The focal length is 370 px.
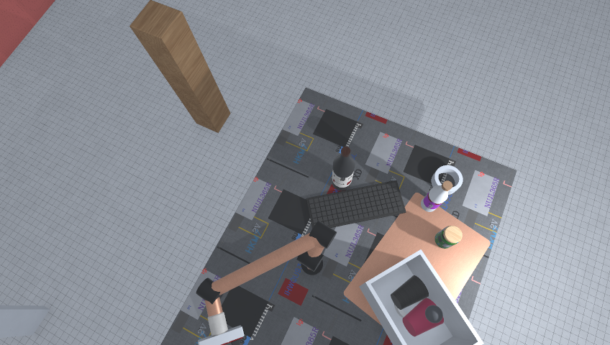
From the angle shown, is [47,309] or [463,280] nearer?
[463,280]

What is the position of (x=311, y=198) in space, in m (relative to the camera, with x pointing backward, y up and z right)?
(-1.417, -0.101, 0.026)

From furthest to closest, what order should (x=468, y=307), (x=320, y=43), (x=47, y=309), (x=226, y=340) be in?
1. (x=320, y=43)
2. (x=47, y=309)
3. (x=468, y=307)
4. (x=226, y=340)

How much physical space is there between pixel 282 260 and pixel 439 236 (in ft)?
1.867

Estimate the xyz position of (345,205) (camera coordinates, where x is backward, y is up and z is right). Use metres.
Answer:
(-1.401, -0.127, 0.154)

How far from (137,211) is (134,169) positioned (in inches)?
10.94

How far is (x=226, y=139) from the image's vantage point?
2.327m

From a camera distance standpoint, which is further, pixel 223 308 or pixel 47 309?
pixel 47 309

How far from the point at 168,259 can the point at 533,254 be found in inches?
79.08

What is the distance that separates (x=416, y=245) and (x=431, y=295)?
186mm

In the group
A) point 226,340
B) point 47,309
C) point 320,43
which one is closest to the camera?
point 226,340

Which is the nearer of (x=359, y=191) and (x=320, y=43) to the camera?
(x=359, y=191)

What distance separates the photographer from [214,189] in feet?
7.267

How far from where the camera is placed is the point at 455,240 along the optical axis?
4.056 ft

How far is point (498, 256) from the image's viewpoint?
199.9cm

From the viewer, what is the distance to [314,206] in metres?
1.406

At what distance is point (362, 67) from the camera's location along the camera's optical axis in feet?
8.084

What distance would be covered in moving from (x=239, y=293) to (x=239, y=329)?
0.189m

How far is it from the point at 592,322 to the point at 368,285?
153.7cm

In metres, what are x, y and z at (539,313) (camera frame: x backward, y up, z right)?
(-1.893, -0.722, 1.206)

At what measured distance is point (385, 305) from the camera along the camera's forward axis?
128.2 cm

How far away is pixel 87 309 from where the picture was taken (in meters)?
2.009

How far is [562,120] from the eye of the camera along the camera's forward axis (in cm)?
226.1
